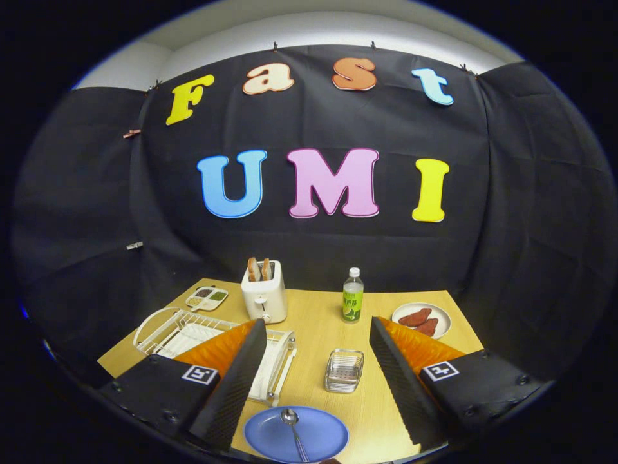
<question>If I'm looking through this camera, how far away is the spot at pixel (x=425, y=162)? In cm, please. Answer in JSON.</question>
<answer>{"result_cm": 73.4}</answer>
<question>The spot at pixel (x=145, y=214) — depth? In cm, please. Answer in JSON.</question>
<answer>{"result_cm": 87.3}</answer>
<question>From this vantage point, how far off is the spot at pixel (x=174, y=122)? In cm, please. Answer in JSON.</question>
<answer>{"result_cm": 77.6}</answer>
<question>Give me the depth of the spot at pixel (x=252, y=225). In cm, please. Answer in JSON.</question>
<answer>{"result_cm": 86.8}</answer>
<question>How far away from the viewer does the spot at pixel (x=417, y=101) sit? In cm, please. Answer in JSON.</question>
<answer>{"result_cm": 66.0}</answer>
